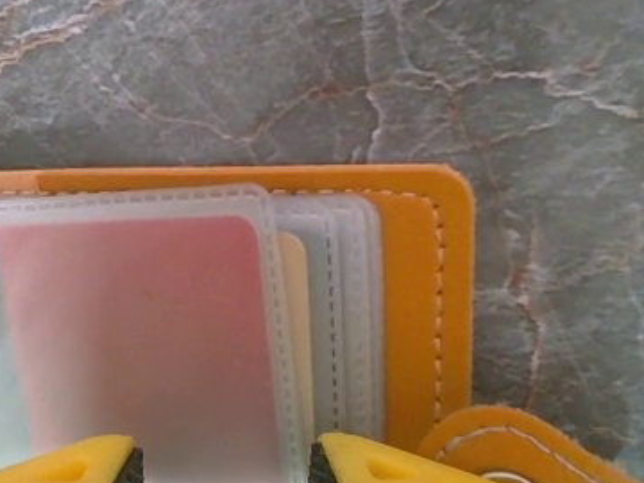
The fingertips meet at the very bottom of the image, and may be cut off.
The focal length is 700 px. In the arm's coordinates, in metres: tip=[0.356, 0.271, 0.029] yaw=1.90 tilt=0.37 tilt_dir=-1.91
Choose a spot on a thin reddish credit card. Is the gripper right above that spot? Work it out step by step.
Thin reddish credit card: pixel (127, 315)
Where the gripper would land: (235, 447)
Gap right in the image ≈ -0.015 m
Gap up in the image ≈ 0.019 m
Image right, in the arm's axes = (cos(yaw), sin(yaw)) = (cos(1.90), sin(1.90)) = (-0.323, 0.946)
Image up, in the arm's axes = (-sin(yaw), cos(yaw)) = (-0.946, -0.323)
Move = gap right × image right + gap up × image up = -0.015 × (-0.323, 0.946) + 0.019 × (-0.946, -0.323) = (-0.013, -0.020) m
Target = tip + move = (0.356, 0.271) + (-0.013, -0.020) = (0.343, 0.251) m
Distance to move = √((-0.013)² + (-0.020)²) = 0.024 m
Lined up (within 0.02 m)? 0.024 ≥ 0.02, so no
